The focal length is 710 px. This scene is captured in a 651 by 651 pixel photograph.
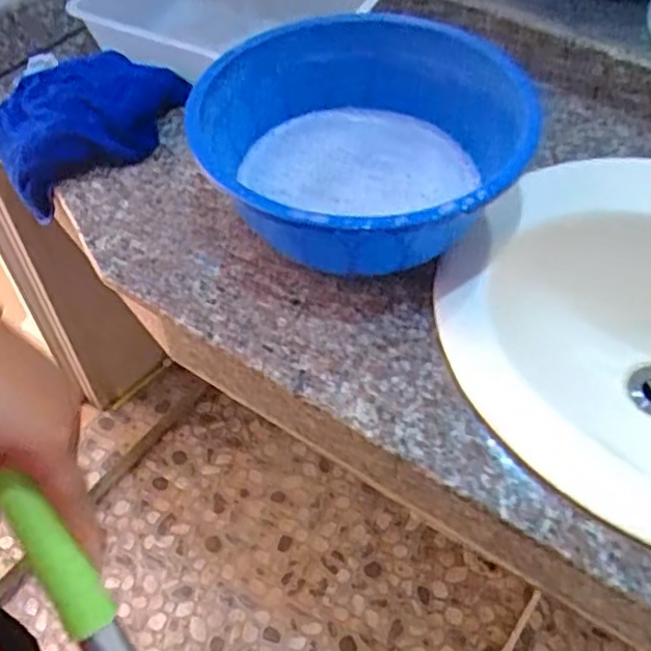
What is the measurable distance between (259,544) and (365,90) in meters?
0.794

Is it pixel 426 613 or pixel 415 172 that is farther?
pixel 426 613

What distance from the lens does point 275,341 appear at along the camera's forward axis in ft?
2.013

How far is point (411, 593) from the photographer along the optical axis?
116.6cm

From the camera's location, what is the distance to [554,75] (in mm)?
831

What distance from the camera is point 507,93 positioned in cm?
65.7

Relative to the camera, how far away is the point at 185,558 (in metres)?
1.194

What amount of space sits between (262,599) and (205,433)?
32.8 centimetres

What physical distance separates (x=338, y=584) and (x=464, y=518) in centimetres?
65.5

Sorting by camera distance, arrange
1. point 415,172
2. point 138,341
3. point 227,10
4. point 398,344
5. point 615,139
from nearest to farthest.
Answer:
point 398,344 < point 415,172 < point 615,139 < point 227,10 < point 138,341

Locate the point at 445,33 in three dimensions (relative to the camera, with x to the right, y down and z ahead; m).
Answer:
(0.114, -0.276, 0.677)

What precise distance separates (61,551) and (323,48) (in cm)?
54.7

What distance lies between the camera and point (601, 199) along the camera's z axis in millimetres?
755

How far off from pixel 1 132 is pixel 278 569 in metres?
0.800

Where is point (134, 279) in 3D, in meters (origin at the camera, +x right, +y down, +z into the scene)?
(-0.177, -0.042, 0.657)

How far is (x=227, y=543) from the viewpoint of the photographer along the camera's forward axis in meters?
1.211

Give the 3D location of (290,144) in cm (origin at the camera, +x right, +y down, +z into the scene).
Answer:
(-3.6, -18.4, 72.6)

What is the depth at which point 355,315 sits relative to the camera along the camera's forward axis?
626 mm

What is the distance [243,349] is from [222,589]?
0.710 m

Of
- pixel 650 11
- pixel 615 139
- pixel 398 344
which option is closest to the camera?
pixel 398 344

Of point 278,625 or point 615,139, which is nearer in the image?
point 615,139

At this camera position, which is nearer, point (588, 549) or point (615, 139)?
point (588, 549)

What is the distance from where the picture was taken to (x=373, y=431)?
561 mm
